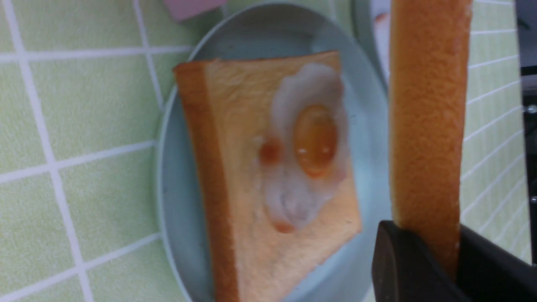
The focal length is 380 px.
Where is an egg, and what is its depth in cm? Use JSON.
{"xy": [312, 138], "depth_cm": 19.4}
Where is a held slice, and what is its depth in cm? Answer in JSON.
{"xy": [425, 126], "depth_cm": 9.1}
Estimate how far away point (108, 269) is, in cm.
14.5
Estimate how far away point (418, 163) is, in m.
0.094
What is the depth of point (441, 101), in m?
0.088
